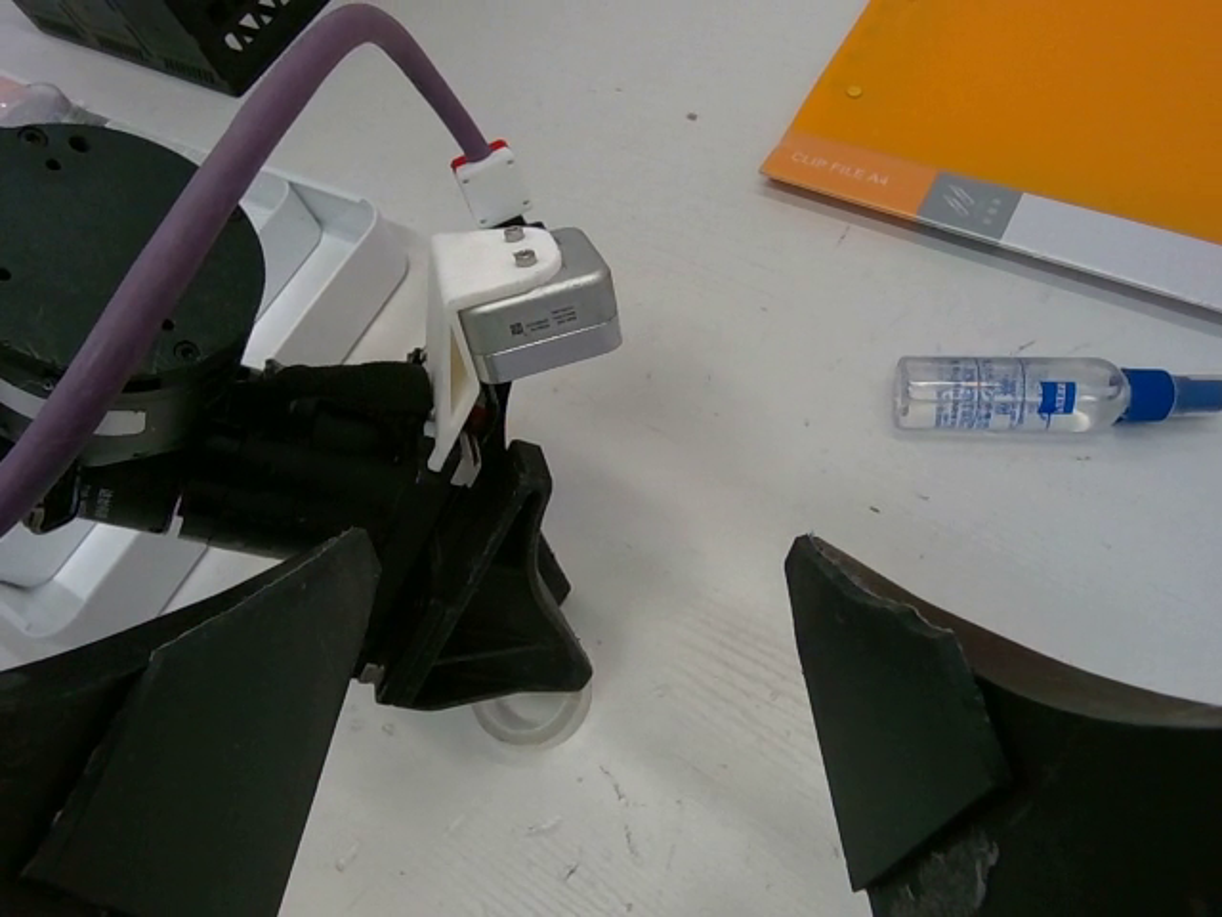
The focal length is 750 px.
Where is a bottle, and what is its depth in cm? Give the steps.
Position in the image: (944, 392)
Endpoints: (1057, 358), (1057, 430)
Size in the image = 430 - 358 = 72 px
True size ≈ 3.1 cm
Distance = focal length · true size / size in the image = 750 · 3.1 / 72 = 32.3 cm
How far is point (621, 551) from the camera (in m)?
0.34
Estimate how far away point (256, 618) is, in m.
0.10
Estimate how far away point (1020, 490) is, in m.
0.32
